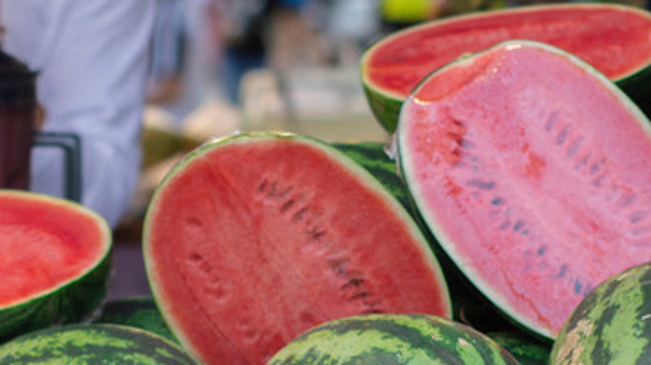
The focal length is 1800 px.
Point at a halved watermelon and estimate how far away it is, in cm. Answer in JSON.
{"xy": [277, 248], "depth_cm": 157.5}
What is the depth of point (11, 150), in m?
1.98
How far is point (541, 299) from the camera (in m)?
1.54
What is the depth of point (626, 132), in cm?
159.0
